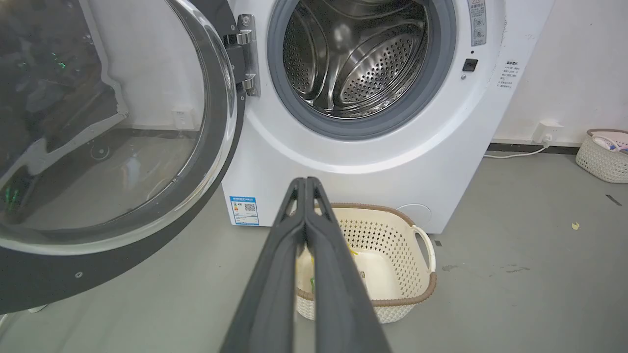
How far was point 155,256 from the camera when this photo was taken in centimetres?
64.4

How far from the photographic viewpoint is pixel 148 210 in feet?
0.992

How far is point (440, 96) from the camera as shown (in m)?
0.473

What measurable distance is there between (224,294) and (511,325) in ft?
2.183

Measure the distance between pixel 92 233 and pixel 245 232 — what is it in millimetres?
492

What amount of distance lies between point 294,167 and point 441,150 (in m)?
0.331

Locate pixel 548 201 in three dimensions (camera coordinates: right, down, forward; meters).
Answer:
(0.880, 0.117, 0.849)

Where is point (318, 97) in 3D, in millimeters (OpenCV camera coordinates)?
(22, -262, 861)

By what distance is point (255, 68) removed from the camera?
1.489 feet

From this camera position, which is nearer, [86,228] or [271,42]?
[86,228]

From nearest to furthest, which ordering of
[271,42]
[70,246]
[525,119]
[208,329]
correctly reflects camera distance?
[70,246] → [271,42] → [208,329] → [525,119]

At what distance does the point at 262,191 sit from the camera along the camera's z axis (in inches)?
24.10

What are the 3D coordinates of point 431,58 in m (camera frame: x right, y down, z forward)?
(0.229, -0.213, 0.449)

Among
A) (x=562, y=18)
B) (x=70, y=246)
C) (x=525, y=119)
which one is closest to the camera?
(x=70, y=246)

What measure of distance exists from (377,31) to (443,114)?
0.400 m

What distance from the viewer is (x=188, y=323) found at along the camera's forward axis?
0.510 m

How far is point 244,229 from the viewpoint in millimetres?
724

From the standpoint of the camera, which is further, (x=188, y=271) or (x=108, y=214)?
(x=188, y=271)

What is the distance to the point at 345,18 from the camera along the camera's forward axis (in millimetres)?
721

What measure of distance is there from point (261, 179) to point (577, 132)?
1488 mm

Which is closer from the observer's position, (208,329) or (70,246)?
(70,246)

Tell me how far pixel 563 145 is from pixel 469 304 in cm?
111.5

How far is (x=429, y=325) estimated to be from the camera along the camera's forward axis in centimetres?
51.9
